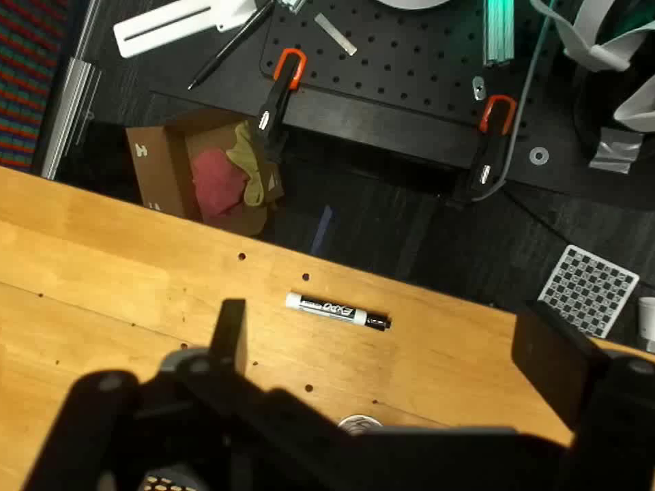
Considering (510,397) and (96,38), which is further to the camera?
(96,38)

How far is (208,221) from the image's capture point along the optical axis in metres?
1.413

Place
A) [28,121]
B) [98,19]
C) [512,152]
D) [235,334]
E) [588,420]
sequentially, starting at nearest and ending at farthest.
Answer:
[588,420] → [235,334] → [512,152] → [28,121] → [98,19]

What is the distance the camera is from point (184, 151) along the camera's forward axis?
55.28 inches

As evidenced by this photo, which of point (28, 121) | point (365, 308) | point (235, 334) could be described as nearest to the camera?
point (235, 334)

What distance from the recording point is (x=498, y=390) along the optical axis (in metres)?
0.573

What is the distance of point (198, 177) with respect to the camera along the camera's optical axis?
1407mm

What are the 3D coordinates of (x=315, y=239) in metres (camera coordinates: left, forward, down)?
(0.036, 1.454, -0.017)

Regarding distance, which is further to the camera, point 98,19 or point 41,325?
point 98,19

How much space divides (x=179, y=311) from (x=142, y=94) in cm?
109.8

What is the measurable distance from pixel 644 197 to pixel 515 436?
1.779ft

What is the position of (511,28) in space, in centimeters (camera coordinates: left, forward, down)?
(-18.2, 51.9, -21.7)

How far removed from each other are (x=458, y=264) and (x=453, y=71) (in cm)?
94.7

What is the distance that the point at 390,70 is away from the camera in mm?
550

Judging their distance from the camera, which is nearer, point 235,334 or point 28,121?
point 235,334

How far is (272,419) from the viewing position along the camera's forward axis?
3.49 inches

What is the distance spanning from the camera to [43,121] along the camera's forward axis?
54.81 inches

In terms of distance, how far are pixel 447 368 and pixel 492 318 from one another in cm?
7.4

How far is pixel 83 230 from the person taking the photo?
604mm

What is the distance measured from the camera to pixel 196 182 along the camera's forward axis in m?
1.407

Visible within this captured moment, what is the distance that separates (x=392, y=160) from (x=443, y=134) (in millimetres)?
859

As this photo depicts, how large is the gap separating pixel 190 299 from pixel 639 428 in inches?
21.66

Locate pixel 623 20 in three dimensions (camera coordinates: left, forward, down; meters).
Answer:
(-0.250, 0.449, -0.192)
